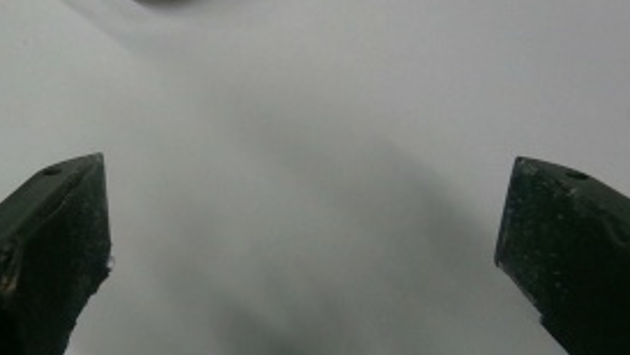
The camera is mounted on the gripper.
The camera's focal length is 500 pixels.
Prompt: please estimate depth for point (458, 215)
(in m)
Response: 0.157 metres from the camera.

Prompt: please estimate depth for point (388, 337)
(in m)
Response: 0.140 metres from the camera.

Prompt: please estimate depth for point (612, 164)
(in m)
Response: 0.170 metres from the camera.

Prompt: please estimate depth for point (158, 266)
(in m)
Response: 0.141 metres from the camera.

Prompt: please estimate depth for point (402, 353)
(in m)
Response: 0.139 metres from the camera.

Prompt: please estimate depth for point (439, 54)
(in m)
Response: 0.182 metres from the camera.

